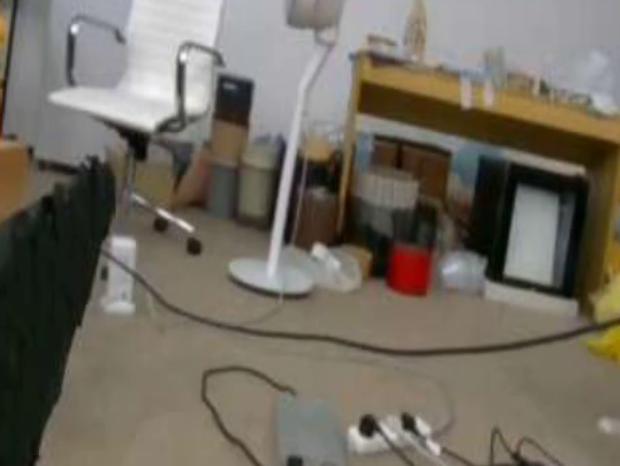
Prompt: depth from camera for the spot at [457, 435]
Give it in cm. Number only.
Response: 151.5

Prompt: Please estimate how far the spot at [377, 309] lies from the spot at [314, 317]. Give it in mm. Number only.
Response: 333

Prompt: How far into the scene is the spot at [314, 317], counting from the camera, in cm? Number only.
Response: 213.6

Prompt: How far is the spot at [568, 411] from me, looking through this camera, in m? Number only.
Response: 1.799

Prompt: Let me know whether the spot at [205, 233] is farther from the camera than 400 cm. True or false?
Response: False

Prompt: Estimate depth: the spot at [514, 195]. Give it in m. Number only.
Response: 2.928

